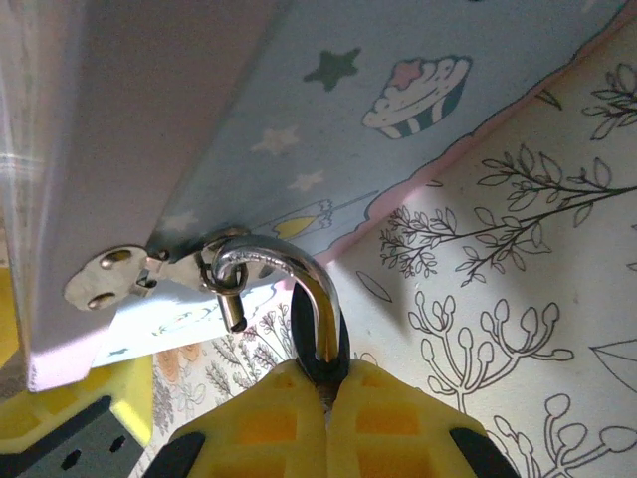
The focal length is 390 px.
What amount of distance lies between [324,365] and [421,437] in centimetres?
2.8

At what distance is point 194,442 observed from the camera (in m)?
0.06

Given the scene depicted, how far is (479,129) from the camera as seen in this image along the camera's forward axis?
77 mm

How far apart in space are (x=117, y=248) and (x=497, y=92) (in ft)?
0.23

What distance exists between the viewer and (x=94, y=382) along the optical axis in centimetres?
12.9

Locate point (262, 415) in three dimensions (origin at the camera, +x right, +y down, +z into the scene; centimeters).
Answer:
(-1.1, 3.3, 7.1)

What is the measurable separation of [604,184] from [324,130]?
48mm

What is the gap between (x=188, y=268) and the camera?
0.08m

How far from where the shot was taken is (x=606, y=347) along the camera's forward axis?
0.219 feet

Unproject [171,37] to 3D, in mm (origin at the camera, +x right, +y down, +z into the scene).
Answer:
(-15, -20, 39)

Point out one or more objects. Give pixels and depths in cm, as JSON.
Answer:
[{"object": "pale tin box", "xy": [328, 119], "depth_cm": 5.9}, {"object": "small dark padlock", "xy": [303, 329], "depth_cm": 9.0}, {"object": "metal hasp", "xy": [114, 274], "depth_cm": 7.3}]

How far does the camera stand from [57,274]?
2.68 inches

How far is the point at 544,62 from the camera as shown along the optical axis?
0.06 m

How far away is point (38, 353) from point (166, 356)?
15.8 centimetres

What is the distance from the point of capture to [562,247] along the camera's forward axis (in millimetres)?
71

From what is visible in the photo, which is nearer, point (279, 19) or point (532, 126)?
point (279, 19)

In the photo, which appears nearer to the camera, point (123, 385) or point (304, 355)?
point (304, 355)

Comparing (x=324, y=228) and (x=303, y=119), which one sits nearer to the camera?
(x=303, y=119)
